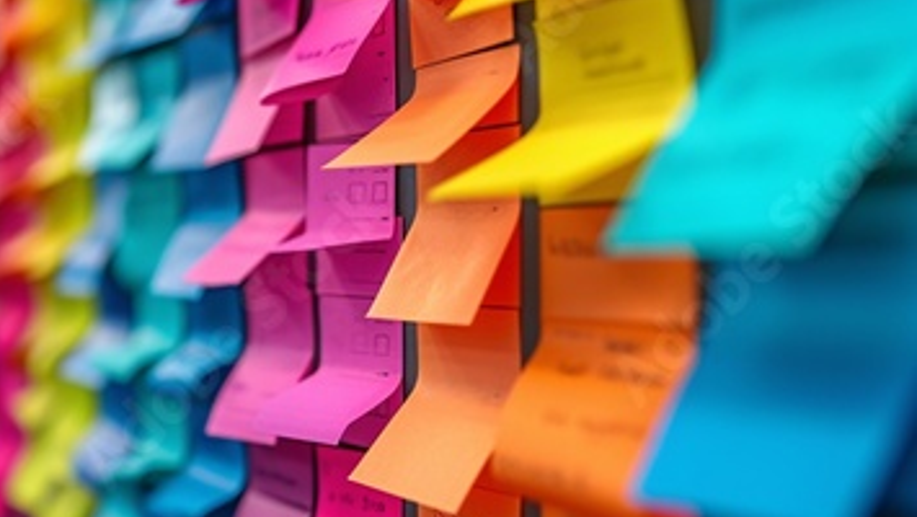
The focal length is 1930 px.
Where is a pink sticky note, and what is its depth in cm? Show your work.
Position in the image: (267, 347)
Edge pixels: (236, 438), (300, 254)
Apparent span = √((300 - 236)² + (438 - 254)²) = 195 px
Physical span ≈ 7.1 cm
Distance = focal length × physical span / apparent span = 1930 × 7.1 / 195 = 70.3 cm
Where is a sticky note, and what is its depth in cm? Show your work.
Position in the image: (595, 368)
Edge pixels: (564, 502), (608, 210)
Apparent span = √((608 - 564)² + (502 - 210)²) = 295 px
Physical span ≈ 8.0 cm
Distance = focal length × physical span / apparent span = 1930 × 8.0 / 295 = 52.3 cm
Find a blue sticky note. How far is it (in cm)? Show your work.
Position in the image: (200, 99)
Edge pixels: (176, 169), (223, 27)
Apparent span = √((223 - 176)² + (169 - 27)²) = 150 px
Physical span ≈ 5.9 cm
Distance = focal length × physical span / apparent span = 1930 × 5.9 / 150 = 75.9 cm
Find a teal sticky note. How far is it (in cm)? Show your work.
Position in the image: (130, 109)
Edge pixels: (96, 171), (166, 47)
Apparent span = √((166 - 96)² + (171 - 47)²) = 142 px
Physical span ≈ 6.2 cm
Distance = focal length × physical span / apparent span = 1930 × 6.2 / 142 = 84.3 cm
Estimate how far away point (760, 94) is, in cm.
47.6
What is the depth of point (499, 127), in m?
0.568
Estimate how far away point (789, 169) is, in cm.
45.2
